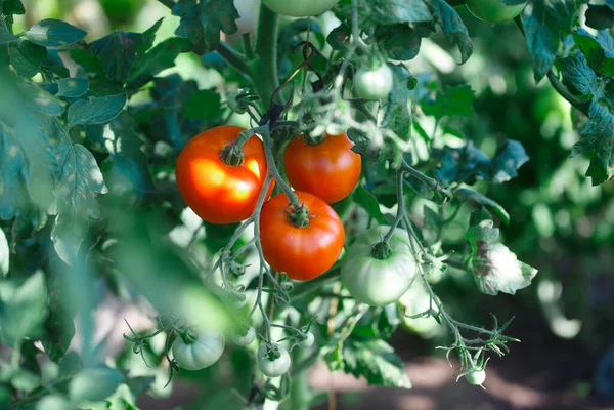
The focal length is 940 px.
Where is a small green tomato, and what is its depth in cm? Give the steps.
Position in the image: (374, 83)
Edge pixels: (354, 88), (393, 78)
Size in pixels = √((393 - 354)² + (88 - 78)²) = 40 px
Real size ≈ 2.5 cm
Distance = focal length × real size / size in pixels = 940 × 2.5 / 40 = 58.8 cm
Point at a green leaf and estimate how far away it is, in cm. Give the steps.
Position in the image: (75, 198)
Edge pixels: (69, 263), (80, 145)
Size in pixels = √((80 - 69)² + (263 - 145)²) = 119 px
Real size ≈ 7.9 cm
Distance = focal length × real size / size in pixels = 940 × 7.9 / 119 = 62.4 cm
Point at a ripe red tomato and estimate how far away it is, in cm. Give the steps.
Position in the image: (221, 177)
Edge pixels: (210, 129), (231, 222)
Size in pixels = √((231 - 210)² + (222 - 129)²) = 95 px
Real size ≈ 7.0 cm
Distance = focal length × real size / size in pixels = 940 × 7.0 / 95 = 69.3 cm
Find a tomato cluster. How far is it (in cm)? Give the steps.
Position in the image: (248, 178)
Edge pixels: (180, 156), (342, 223)
Size in pixels = √((342 - 180)² + (223 - 156)²) = 175 px
Real size ≈ 12.9 cm
Distance = focal length × real size / size in pixels = 940 × 12.9 / 175 = 69.3 cm
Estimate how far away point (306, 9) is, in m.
0.61
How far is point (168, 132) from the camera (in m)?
0.93
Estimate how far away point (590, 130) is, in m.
0.68
